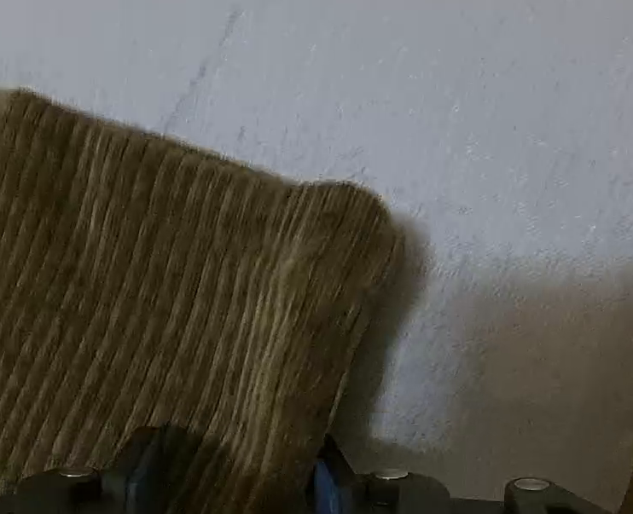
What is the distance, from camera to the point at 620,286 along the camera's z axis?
0.164 metres

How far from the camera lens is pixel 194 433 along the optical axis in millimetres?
154

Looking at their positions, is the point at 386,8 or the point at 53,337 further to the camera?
the point at 386,8

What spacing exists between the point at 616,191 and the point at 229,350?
121mm

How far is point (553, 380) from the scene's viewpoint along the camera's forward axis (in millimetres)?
157

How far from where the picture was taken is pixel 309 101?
0.200m

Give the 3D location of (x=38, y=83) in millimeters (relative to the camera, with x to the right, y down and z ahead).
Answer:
(-107, -70, 226)

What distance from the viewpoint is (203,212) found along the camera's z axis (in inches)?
6.93

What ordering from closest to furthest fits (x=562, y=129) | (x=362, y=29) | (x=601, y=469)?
(x=601, y=469) < (x=562, y=129) < (x=362, y=29)

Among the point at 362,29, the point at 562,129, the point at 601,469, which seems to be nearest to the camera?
the point at 601,469

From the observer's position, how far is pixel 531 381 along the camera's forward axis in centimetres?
15.8

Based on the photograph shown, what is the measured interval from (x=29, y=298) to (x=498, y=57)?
0.539 ft

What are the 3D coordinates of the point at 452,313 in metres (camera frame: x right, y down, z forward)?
(0.037, 0.015, 0.167)

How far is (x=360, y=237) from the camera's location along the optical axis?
16.7 cm

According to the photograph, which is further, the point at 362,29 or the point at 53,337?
the point at 362,29

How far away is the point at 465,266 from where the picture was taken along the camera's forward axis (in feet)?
0.564

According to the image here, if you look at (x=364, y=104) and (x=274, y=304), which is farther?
(x=364, y=104)

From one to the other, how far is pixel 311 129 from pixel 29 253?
0.094 m

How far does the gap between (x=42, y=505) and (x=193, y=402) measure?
79 millimetres

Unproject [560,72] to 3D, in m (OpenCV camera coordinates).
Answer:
(0.080, -0.060, 0.191)

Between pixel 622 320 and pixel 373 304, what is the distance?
70mm

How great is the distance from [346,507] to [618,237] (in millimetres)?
119

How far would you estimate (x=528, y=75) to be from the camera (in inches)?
7.57
